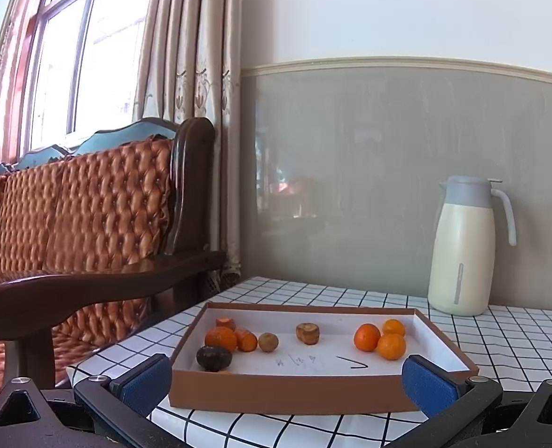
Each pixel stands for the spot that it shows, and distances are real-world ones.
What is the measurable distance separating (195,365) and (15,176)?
4.222 ft

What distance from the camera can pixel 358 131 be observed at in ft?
2.689

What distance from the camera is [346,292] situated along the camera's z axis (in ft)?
2.537

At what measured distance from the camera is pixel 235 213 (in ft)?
2.999

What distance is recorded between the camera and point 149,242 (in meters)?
0.778

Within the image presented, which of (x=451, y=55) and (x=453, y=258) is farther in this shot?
(x=451, y=55)

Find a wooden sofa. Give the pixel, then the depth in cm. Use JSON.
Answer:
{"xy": [67, 249], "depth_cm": 89.3}

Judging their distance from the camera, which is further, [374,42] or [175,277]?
[374,42]

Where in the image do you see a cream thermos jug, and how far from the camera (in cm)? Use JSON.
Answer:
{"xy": [462, 249], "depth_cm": 60.7}

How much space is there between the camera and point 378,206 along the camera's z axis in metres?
0.811

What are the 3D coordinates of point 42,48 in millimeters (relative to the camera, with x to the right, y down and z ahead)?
(-1387, -1113, 1572)

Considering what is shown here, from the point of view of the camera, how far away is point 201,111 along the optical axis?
0.908 metres

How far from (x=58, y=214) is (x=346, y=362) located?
974 mm

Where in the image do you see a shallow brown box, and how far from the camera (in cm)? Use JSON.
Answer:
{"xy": [288, 392], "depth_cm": 31.4}

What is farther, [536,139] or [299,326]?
[536,139]

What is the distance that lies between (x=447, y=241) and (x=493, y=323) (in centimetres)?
18.7

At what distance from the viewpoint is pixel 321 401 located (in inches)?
12.40

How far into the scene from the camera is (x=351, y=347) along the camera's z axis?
0.476m

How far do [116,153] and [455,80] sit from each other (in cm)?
88.6

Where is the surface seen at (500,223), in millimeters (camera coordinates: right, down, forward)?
(513, -18, 695)
